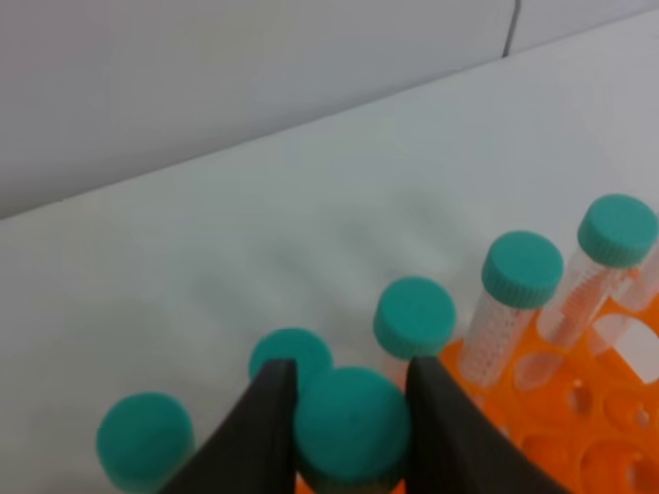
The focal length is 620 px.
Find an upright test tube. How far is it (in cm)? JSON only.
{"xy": [349, 433], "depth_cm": 10.3}
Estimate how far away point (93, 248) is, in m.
0.312
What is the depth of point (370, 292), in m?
0.304
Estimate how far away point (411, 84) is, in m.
0.404
